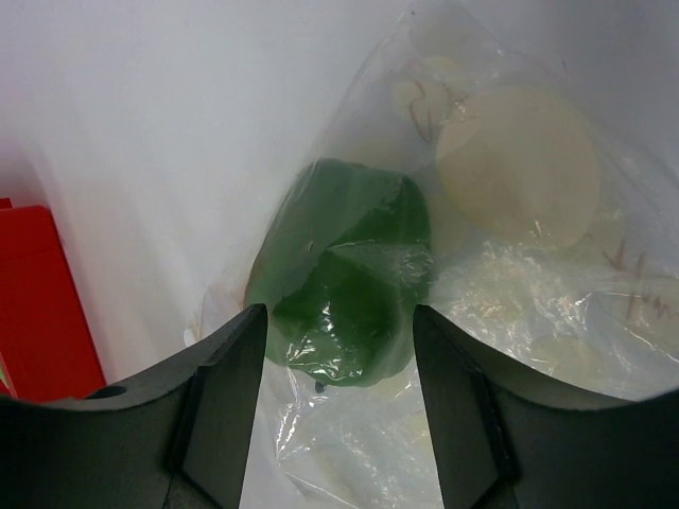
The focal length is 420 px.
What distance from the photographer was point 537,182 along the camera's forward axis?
0.161 metres

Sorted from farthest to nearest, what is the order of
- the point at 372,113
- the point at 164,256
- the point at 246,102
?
the point at 164,256, the point at 246,102, the point at 372,113

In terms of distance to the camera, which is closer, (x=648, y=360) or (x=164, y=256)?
(x=648, y=360)

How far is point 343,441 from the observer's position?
0.860ft

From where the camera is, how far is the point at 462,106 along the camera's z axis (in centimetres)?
16.7

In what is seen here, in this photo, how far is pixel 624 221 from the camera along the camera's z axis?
0.489ft

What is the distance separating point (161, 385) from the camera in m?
0.078

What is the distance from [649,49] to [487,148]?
58 millimetres

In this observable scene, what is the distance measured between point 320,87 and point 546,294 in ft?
0.455

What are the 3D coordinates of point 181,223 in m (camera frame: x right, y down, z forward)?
(-0.112, -0.025, 0.287)

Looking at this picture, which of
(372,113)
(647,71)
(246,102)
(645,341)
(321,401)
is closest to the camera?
(647,71)

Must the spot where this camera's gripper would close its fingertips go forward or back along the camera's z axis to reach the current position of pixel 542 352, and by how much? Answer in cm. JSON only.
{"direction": "forward", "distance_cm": 2.9}

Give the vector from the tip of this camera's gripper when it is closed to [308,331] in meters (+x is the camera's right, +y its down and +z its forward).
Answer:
(-0.011, 0.007, 0.000)

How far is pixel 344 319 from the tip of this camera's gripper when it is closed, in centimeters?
0.4

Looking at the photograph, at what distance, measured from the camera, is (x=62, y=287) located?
399 millimetres

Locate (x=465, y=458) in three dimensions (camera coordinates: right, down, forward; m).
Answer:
(0.026, 0.043, 0.089)

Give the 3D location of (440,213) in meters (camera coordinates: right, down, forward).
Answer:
(0.043, -0.020, 0.185)

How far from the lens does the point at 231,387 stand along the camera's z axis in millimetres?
103

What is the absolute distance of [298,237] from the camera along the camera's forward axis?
0.161 m

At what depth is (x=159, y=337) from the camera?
1.149ft

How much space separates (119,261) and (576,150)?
1.121 feet

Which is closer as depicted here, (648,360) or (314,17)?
(648,360)

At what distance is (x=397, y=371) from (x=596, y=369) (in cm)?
8.2

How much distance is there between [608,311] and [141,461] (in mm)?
167

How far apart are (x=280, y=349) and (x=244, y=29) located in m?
0.165

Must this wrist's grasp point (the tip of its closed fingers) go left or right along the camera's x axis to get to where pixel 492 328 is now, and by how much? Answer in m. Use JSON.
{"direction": "right", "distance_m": 0.069}

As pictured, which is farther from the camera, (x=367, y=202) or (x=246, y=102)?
(x=246, y=102)
